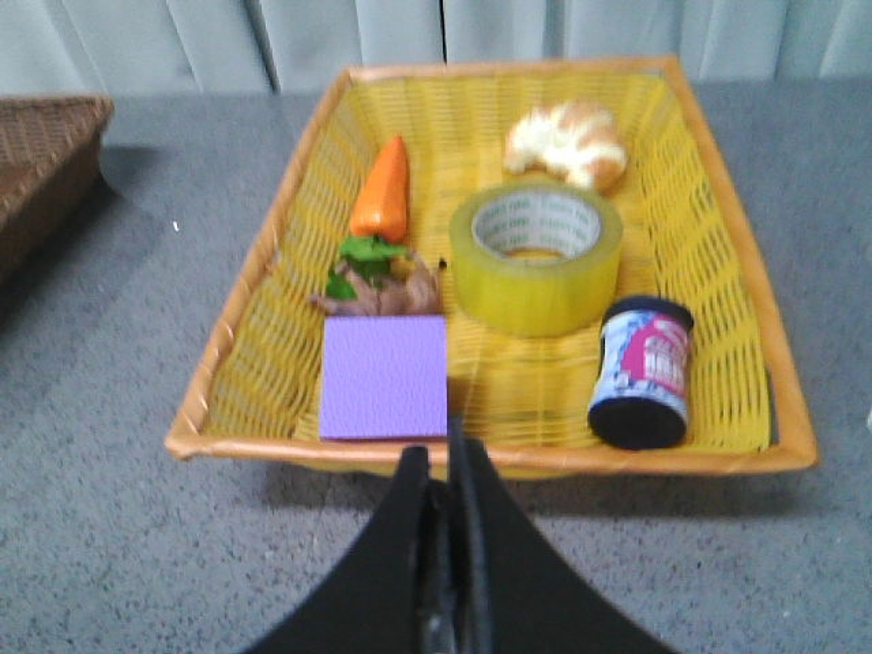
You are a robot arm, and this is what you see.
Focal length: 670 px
**When swapping the tape and the purple block near <386, 364>, which object travels toward the right of the frame: the purple block near <386, 364> or the tape?
A: the purple block
B: the tape**
A

**Sweeping the gripper from the image's right edge toward its left edge, which object does it meet first, the tape or the purple block near <386, 364>?
A: the tape
B: the purple block**
A

